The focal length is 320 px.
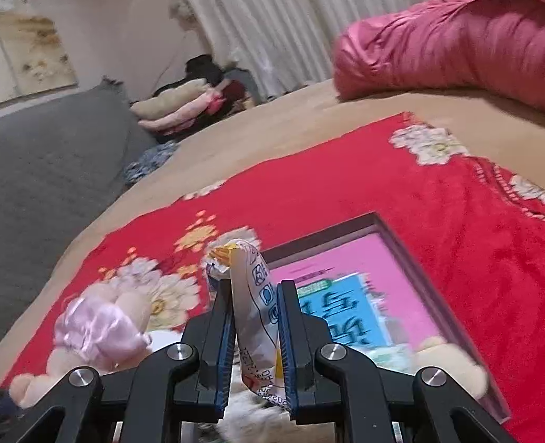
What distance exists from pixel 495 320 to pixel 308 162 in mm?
533

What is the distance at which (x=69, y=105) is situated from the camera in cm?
132.9

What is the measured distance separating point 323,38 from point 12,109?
2.480 metres

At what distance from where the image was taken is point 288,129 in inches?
41.94

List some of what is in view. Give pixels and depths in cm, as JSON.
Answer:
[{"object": "tray", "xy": [391, 244], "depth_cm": 37.2}, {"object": "yellow tissue pack", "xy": [257, 318], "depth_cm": 10.8}]

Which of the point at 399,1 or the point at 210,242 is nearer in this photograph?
the point at 210,242

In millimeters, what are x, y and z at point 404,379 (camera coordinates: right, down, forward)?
(36, 43, 75)

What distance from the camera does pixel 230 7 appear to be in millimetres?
2369

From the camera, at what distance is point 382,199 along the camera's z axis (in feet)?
1.583

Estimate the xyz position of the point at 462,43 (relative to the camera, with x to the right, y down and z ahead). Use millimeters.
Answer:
(476, -429, 612)

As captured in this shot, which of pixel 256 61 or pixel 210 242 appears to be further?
pixel 256 61

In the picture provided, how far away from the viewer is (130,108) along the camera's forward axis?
1.883 m

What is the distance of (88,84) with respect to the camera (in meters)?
1.833

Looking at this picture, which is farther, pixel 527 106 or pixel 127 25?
pixel 127 25

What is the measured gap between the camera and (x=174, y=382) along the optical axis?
0.239 ft

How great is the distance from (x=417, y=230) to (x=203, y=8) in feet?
9.234

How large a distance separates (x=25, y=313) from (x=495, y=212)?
103.8 centimetres

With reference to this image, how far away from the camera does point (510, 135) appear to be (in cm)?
46.8
